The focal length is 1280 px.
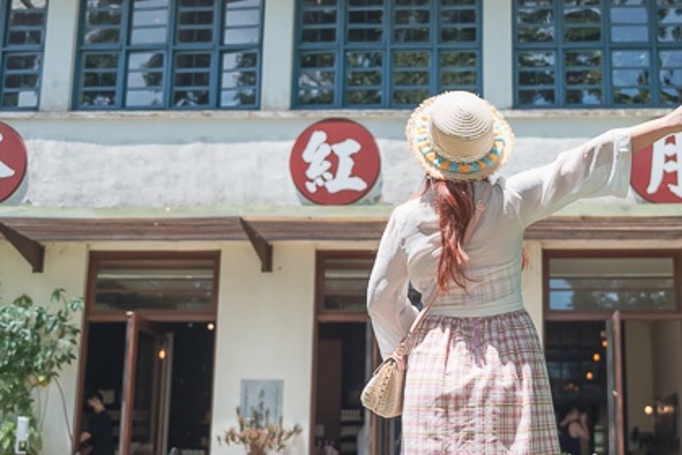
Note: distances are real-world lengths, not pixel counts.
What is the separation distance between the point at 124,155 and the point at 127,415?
2861 mm

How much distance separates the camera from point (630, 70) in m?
14.3

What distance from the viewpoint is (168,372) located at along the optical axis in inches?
603

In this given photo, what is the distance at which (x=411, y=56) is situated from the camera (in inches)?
575

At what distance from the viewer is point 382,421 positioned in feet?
46.4

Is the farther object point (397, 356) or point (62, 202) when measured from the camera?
point (62, 202)

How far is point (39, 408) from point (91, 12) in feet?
15.0

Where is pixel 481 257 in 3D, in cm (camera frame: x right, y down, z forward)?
(48, 10, 431)

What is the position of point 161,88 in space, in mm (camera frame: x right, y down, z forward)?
(-2046, -1603, 14921)

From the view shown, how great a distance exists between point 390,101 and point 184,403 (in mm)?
4273

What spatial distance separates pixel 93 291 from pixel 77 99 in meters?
2.21

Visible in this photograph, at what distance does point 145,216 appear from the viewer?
14014 millimetres

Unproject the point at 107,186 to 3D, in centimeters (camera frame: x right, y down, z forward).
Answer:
(-257, -47, 1457)

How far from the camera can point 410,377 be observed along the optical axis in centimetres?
431

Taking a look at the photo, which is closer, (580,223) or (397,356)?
(397,356)

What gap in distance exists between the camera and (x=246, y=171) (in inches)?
567

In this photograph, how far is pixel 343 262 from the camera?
1451 centimetres

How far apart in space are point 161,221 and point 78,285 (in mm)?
1528

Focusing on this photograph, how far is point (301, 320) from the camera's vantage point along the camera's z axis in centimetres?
1429

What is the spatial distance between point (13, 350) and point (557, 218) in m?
5.94

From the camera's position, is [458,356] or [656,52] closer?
[458,356]
